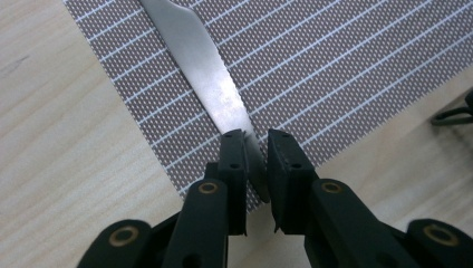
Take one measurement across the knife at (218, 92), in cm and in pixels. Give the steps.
Physical span ≈ 1.6 cm
Endpoints: (202, 102), (234, 83)
Span in pixels = √((234 - 202)² + (102 - 83)²) = 37 px
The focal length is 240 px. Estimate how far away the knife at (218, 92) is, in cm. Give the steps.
Depth = focal length × physical span / span in pixels = 240 × 1.6 / 37 = 10.4 cm
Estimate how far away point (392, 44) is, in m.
0.121
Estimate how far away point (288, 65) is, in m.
0.119
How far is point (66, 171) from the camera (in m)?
0.113
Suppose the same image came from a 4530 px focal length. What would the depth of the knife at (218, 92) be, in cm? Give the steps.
Depth = focal length × physical span / span in pixels = 4530 × 1.6 / 37 = 195.9 cm
